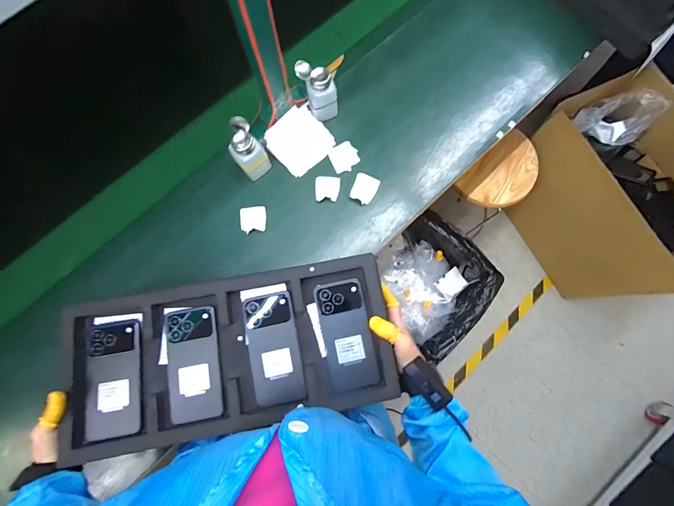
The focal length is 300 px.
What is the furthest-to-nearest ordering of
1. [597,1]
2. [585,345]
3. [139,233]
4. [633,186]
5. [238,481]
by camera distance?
1. [585,345]
2. [633,186]
3. [597,1]
4. [139,233]
5. [238,481]

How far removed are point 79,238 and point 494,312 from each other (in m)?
1.37

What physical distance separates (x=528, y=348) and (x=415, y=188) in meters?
1.00

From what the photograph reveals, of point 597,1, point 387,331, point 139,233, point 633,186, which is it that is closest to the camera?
point 387,331

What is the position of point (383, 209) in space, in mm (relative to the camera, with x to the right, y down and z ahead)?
(95, -90, 606)

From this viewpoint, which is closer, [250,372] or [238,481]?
[238,481]

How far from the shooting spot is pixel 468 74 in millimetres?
681

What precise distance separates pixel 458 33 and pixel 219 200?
2.285 ft

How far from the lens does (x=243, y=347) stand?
0.46 m

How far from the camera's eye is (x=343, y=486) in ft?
0.77

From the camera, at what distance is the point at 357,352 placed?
452mm

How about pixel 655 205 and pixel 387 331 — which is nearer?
pixel 387 331

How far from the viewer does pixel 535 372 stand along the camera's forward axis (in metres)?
1.19

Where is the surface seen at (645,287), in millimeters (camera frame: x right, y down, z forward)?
(956, 107, 921)

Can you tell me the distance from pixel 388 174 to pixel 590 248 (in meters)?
0.89

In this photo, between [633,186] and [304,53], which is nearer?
[304,53]

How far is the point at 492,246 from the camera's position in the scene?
1327 mm

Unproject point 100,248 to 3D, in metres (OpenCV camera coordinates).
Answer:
(-0.480, -0.009, 0.601)

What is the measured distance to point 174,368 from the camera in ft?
1.45

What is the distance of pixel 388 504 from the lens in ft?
0.75

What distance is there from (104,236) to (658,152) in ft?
5.76

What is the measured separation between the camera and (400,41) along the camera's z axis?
2.279 feet

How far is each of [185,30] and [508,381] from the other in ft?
5.19
